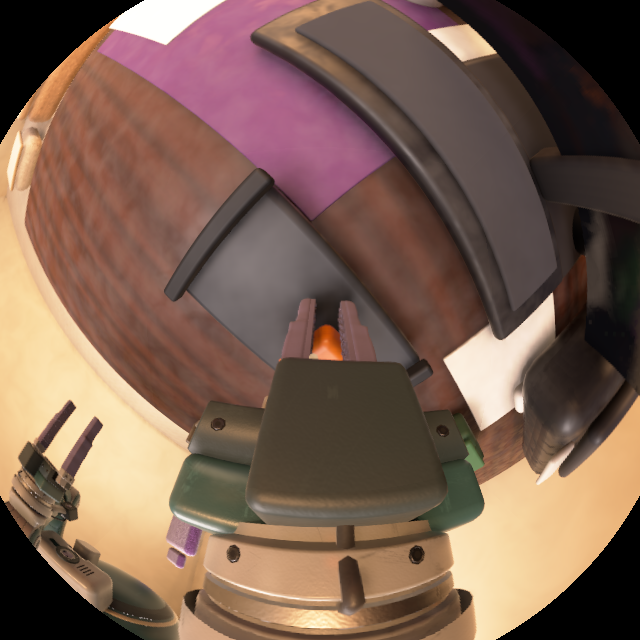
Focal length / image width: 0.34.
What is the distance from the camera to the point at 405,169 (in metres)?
0.148

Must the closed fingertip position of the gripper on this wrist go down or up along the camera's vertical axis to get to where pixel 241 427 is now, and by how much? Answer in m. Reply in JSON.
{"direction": "down", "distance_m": 0.038}

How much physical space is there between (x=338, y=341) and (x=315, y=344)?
1.5 centimetres

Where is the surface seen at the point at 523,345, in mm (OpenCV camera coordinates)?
(295, 37, 221)

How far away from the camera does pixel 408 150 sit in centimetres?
12.0

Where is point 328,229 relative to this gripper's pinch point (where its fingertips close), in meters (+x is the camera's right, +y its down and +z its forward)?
(0.002, -0.069, 0.008)

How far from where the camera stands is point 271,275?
6.43 inches

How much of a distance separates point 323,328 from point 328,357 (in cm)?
2.1

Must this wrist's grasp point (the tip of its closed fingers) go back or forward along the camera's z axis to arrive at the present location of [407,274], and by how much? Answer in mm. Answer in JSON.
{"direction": "forward", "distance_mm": 24}

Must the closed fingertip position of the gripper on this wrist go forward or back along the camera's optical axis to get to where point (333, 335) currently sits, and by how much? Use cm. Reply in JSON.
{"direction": "back", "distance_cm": 2.3}

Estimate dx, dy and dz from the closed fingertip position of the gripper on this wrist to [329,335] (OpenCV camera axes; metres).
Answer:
(0.001, 0.018, -0.025)

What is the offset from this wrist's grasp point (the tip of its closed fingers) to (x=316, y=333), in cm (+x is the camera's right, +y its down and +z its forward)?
(-0.8, 1.7, -1.8)

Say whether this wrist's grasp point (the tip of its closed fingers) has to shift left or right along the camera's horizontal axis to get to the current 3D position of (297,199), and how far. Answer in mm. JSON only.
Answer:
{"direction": "left", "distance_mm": 24}

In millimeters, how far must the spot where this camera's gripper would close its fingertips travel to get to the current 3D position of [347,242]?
63

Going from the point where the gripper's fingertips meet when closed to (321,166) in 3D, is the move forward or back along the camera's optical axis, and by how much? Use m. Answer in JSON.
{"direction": "back", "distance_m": 0.019}

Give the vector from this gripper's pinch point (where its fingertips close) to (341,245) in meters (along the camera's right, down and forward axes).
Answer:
(0.013, -0.057, 0.015)

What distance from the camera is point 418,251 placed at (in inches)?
7.14

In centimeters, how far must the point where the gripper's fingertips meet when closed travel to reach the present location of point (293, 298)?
2.8

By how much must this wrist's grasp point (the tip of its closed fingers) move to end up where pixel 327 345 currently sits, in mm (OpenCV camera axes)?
(-1, 24, -28)

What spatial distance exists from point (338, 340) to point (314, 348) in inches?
0.67
